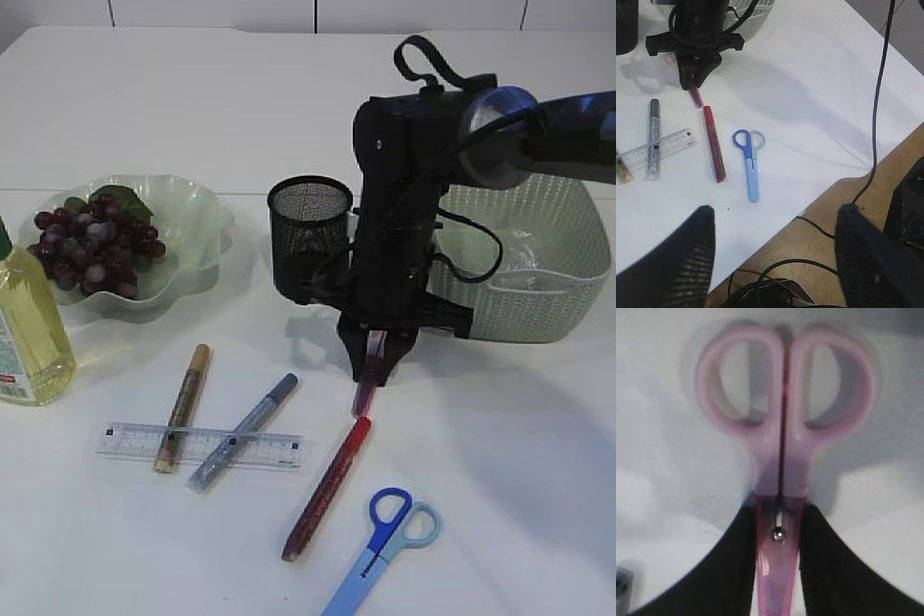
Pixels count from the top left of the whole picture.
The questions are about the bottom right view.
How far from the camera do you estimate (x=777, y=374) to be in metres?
0.089

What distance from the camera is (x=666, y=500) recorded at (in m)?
0.117

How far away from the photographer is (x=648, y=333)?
0.090m

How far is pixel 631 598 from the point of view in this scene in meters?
0.144

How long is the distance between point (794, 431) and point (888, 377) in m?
0.032

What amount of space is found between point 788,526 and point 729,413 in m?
0.045

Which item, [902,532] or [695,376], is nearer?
[695,376]

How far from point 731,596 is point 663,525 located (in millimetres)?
63

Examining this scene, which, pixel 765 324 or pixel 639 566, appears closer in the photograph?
pixel 765 324

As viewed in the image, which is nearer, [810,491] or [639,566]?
[810,491]

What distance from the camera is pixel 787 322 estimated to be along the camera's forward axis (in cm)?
8.5

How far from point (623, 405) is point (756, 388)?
0.043 m

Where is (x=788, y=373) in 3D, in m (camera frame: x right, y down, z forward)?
(0.005, -0.026, 0.091)

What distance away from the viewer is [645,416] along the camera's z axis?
0.102m

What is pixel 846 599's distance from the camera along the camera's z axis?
0.213 ft

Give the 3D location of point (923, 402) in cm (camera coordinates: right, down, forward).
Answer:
(4.6, -1.8, 9.4)

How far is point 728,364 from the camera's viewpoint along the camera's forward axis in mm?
92
